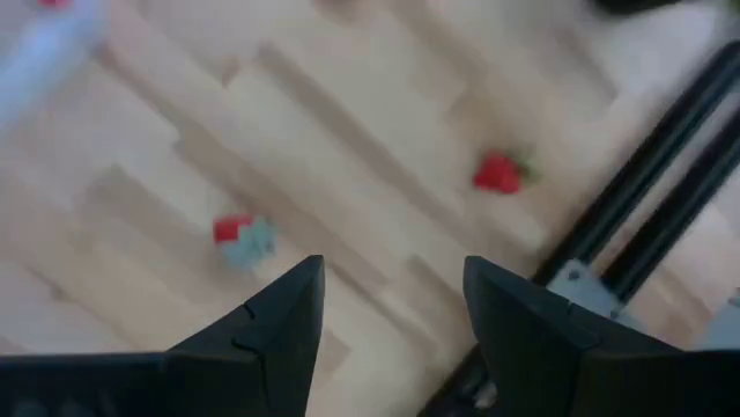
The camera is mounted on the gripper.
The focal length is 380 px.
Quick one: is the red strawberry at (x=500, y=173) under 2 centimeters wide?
no
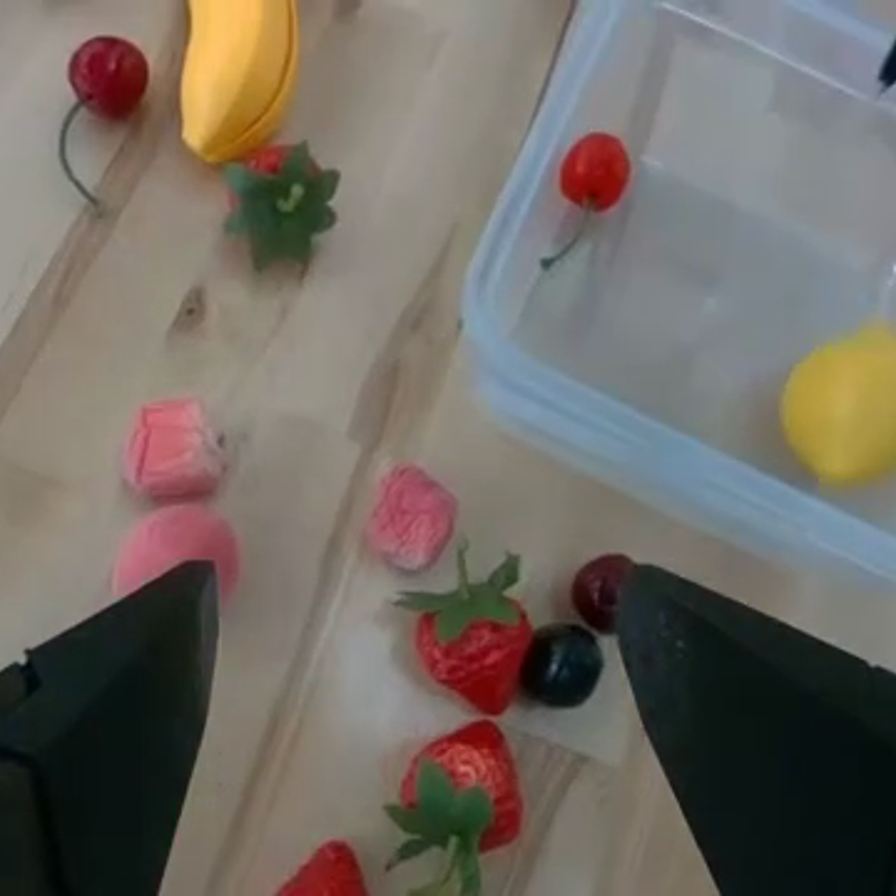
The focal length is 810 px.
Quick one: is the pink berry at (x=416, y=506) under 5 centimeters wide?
yes
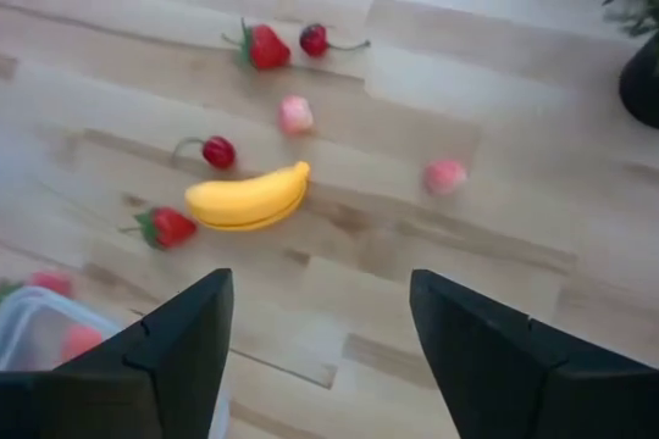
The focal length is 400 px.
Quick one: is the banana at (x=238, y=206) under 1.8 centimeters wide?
no
